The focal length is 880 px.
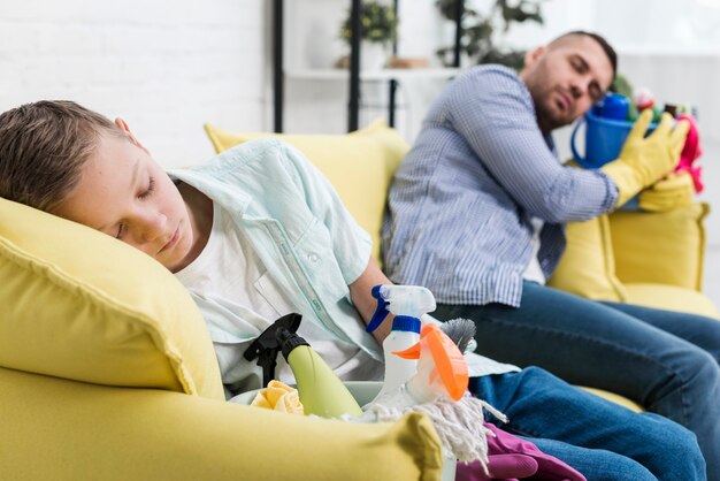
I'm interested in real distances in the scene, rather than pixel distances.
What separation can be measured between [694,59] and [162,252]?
352 cm

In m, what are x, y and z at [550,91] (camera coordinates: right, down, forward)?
(0.48, -0.37, 2.21)

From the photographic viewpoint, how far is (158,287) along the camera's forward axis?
0.92 metres

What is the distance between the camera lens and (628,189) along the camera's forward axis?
2117 mm

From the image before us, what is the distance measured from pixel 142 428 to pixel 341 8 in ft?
9.44

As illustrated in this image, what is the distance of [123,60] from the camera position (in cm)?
237

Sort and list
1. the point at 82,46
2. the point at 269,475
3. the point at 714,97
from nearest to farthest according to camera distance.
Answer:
1. the point at 269,475
2. the point at 82,46
3. the point at 714,97

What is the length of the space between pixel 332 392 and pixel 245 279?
321 millimetres

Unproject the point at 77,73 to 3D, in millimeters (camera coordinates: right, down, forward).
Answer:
(-703, -416, 2197)

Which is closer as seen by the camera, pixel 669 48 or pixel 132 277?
pixel 132 277

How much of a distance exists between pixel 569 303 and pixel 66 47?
134cm

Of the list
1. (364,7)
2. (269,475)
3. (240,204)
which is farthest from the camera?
(364,7)

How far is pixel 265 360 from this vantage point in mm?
1164

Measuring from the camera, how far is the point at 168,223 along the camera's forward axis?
115cm

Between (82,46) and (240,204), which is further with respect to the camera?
(82,46)

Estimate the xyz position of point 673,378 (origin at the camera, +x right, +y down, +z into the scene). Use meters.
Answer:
(0.59, 0.26, 1.65)

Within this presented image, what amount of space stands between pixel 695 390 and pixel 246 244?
906mm

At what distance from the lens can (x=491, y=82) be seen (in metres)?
2.00

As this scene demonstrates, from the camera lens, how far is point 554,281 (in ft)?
7.17

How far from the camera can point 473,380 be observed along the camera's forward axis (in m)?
1.35

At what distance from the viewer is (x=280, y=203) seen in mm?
1308

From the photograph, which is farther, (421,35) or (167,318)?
(421,35)

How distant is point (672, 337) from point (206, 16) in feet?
5.62
